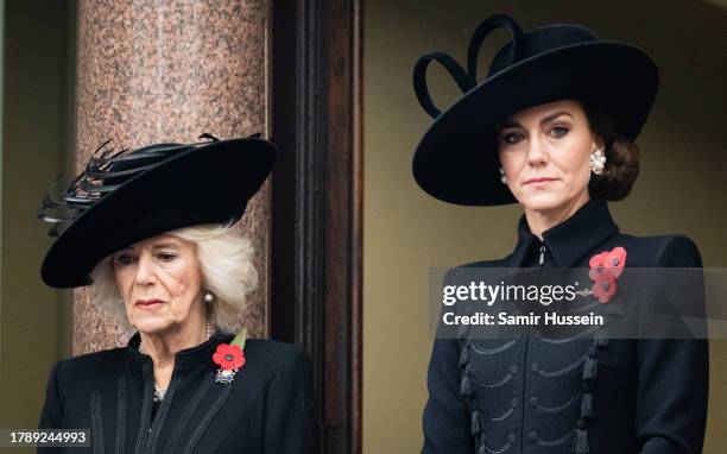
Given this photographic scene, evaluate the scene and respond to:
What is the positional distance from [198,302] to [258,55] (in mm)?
2784

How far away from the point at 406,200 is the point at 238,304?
3173 mm

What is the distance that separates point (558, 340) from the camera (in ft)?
23.2

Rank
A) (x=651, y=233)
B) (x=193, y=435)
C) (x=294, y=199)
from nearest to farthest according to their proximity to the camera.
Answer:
(x=193, y=435)
(x=651, y=233)
(x=294, y=199)

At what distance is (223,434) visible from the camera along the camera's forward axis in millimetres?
7210

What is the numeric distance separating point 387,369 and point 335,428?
1.17 feet

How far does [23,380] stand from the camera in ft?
39.0

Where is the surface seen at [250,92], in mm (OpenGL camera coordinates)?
(-415, 493, -9923)

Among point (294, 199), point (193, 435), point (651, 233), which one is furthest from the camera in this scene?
point (294, 199)

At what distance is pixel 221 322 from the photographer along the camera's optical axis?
750cm

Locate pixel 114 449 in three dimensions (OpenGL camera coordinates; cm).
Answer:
(-66, -59, -723)

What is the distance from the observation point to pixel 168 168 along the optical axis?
23.4 feet

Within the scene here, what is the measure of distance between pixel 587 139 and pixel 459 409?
2.64 feet

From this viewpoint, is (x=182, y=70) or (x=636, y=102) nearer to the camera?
(x=636, y=102)

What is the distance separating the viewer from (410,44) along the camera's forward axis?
1077 centimetres

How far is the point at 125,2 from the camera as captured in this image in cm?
972

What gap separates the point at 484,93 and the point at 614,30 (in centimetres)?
242

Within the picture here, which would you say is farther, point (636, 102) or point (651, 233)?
point (651, 233)

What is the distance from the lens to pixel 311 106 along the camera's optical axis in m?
10.9

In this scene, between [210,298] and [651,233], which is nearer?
[210,298]

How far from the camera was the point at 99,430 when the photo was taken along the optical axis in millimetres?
7299

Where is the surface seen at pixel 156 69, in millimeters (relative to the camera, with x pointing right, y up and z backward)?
(-736, 559, -9639)

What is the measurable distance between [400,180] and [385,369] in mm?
745
